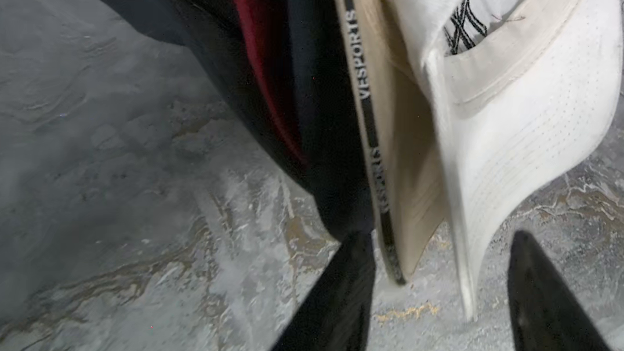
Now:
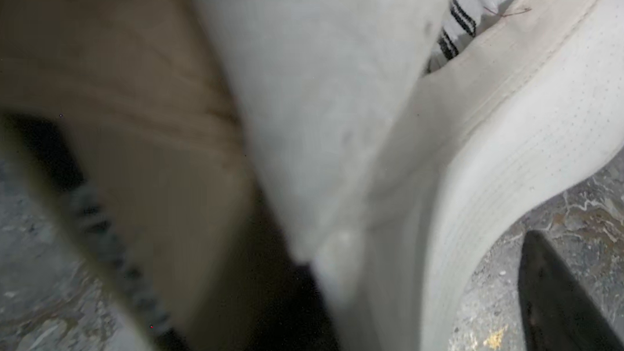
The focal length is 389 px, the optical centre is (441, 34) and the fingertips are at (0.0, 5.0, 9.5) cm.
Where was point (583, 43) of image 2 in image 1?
[566, 44]
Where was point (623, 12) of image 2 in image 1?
[592, 20]
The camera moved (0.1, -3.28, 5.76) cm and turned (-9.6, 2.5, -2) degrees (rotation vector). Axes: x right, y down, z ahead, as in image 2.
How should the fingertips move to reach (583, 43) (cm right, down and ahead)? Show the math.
In image 1: (566, 44)
Lens distortion: small
Without the rotation = (566, 44) rotated by (9.6, -2.5, 2) degrees = (549, -17)
Shift in y = -17 - 43 = -60 px
Pixels from centre = -17 - 34 = -51 px
Depth = (focal length * move down - pixels from centre * move ahead) / shift = (389 * (-3.28) - (-51) * 5.76) / (-60) = (-1275.92 - (-293.76)) / (-60) = -982.16 / (-60) = 16.4 cm
Right of the camera = (x - centre x) * depth / focal length = (583 - 441) * 16.4 / 389 = 6.0 cm
Down from the camera = (y - centre y) * depth / focal length = (43 - 34) * 16.4 / 389 = 0.4 cm
Offset = (right, down, depth) - fingertips = (6.0, 0.4, 16.4) - (0.0, 5.0, 9.5) = (6.0, -4.6, 6.9) cm
Between the fingers? no
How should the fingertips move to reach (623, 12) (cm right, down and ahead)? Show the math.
In image 1: (592, 20)
Lens distortion: small
Without the rotation = (592, 20) rotated by (9.6, -2.5, 2) degrees = (577, -40)
Shift in y = -40 - 12 = -52 px
Pixels from centre = -40 - 34 = -74 px
Depth = (focal length * move down - pixels from centre * move ahead) / shift = (389 * (-3.28) - (-74) * 5.76) / (-52) = (-1275.92 - (-426.24)) / (-52) = -849.68 / (-52) = 16.3 cm
Right of the camera = (x - centre x) * depth / focal length = (623 - 441) * 16.3 / 389 = 7.6 cm
Down from the camera = (y - centre y) * depth / focal length = (12 - 34) * 16.3 / 389 = -0.9 cm
Offset = (right, down, depth) - fingertips = (7.6, -0.9, 16.3) - (0.0, 5.0, 9.5) = (7.6, -5.9, 6.8) cm
Between the fingers? no
